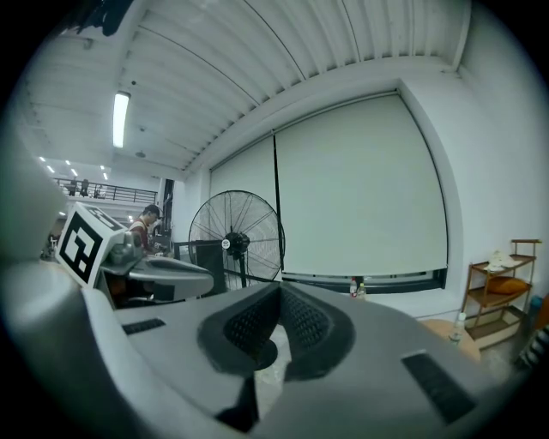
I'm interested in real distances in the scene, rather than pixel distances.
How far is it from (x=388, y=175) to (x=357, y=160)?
1.104 feet

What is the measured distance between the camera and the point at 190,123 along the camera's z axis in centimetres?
165.1

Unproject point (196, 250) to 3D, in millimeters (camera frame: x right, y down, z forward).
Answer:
(-1037, 404, 1481)

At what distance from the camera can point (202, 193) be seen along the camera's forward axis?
2492mm

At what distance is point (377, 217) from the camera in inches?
40.79

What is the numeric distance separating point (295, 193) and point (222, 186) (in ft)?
5.11

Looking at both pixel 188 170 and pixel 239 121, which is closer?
pixel 239 121

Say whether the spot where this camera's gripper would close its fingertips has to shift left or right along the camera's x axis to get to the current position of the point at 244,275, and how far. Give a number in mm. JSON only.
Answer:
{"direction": "left", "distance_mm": 249}

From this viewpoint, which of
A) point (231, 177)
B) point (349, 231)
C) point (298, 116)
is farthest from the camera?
point (231, 177)

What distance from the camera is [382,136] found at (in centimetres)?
99.7

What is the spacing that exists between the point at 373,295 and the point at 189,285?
1.56 metres

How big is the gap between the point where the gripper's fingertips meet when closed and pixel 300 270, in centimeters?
143.3

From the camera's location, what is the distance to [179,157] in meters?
2.47

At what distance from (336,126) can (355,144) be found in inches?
13.24

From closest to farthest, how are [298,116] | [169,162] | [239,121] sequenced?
[298,116] < [239,121] < [169,162]

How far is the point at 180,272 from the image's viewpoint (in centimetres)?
12.1

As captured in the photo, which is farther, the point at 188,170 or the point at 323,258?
the point at 188,170

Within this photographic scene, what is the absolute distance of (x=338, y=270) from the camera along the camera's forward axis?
3.928 feet

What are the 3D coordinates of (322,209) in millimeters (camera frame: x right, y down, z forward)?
(458, -99, 1326)

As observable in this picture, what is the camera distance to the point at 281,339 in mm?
1057

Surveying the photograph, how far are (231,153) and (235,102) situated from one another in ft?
3.05

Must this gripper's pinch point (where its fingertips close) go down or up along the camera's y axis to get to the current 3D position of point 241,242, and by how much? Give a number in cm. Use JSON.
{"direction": "down", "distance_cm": 11.6}

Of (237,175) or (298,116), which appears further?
(237,175)

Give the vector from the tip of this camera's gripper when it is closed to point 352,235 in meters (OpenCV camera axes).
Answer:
(0.716, 0.104, 1.048)

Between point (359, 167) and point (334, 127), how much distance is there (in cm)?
59.8

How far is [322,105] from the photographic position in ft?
4.23

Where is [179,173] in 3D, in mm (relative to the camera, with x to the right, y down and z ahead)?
(-2732, -1262, 3006)
